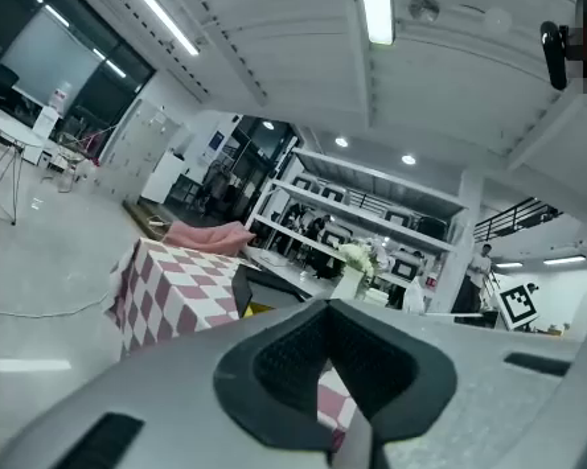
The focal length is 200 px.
Give the depth of the spot at pixel (258, 82) relative to the camera. Reply in plain English. -> Looking through the camera, the spot at pixel (258, 82) is about 9.1 feet away.
Depth estimate for the spot at pixel (214, 37), please. Reply in plain English. -> The scene depth at the spot at pixel (214, 37) is 6.1 feet.
In terms of depth, which comes first from the camera: the spot at pixel (205, 266) or the spot at pixel (485, 138)? Reply in plain English. -> In the comparison between the spot at pixel (205, 266) and the spot at pixel (485, 138), the closer to the camera is the spot at pixel (205, 266).
Give me the range from the camera to the spot at pixel (407, 74). Reply in plain English. -> The range from the camera to the spot at pixel (407, 74) is 4.7 feet.
Which one is closer to the lens, the spot at pixel (253, 213) or the spot at pixel (261, 91), in this image? Reply in plain English. -> Checking the spot at pixel (253, 213) against the spot at pixel (261, 91), the one with less depth is the spot at pixel (253, 213).
How far apart, point to point, are the spot at pixel (205, 266) and the spot at pixel (485, 138)? Reply in plain English. -> The spot at pixel (485, 138) lies at a distance from the spot at pixel (205, 266) of about 9.8 feet.
